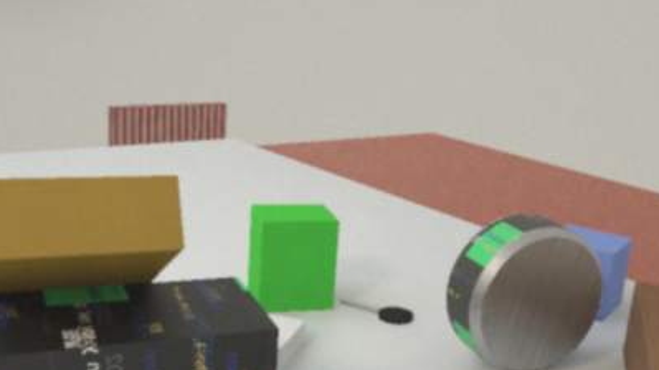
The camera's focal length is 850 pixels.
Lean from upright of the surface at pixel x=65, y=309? 90 degrees
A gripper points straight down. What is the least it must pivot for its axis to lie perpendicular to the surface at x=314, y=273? 90 degrees
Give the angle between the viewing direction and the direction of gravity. 76 degrees
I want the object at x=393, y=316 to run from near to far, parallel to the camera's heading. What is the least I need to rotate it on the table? 49 degrees
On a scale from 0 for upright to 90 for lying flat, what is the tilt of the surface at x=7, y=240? 30 degrees
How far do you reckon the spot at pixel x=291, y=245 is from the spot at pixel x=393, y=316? 8 cm
